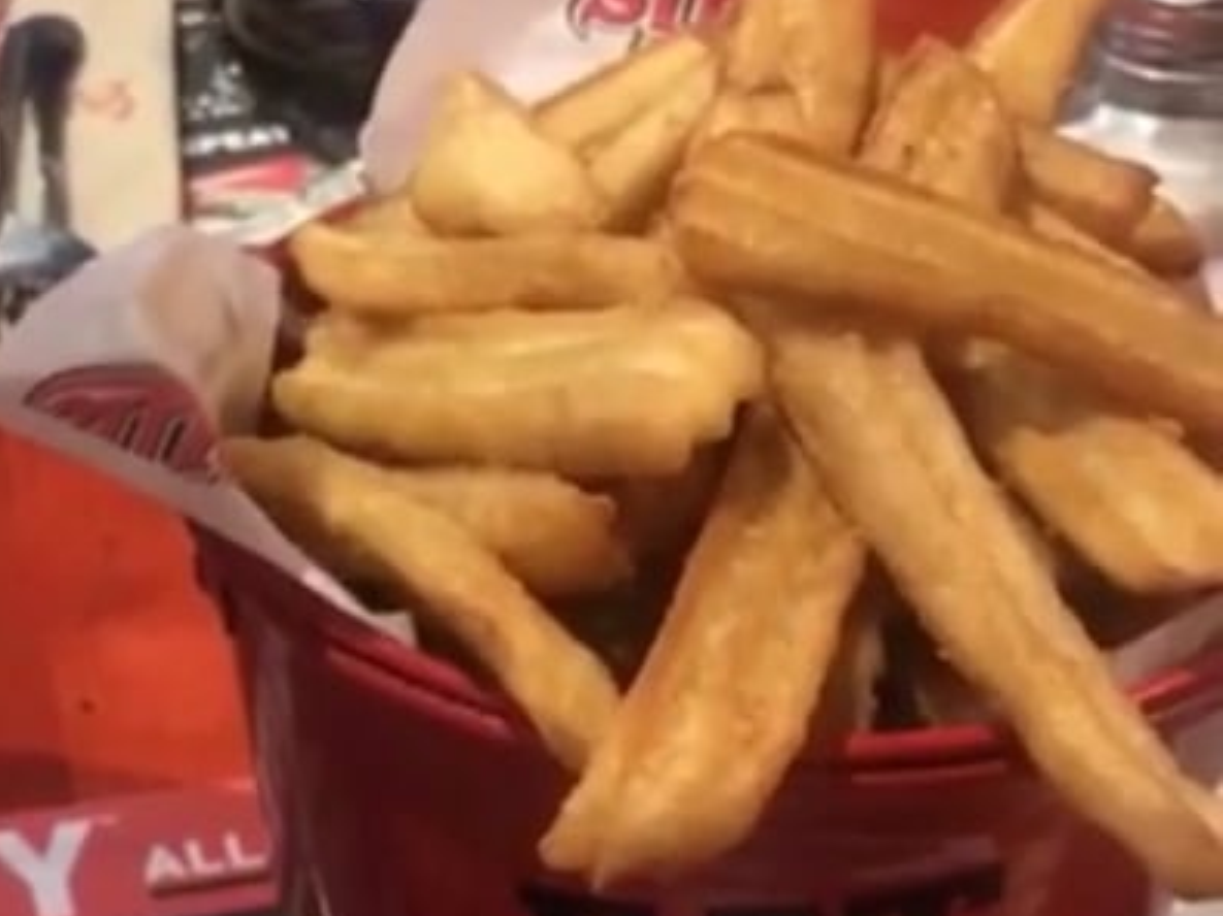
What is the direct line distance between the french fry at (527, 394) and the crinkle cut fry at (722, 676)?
5.2 centimetres
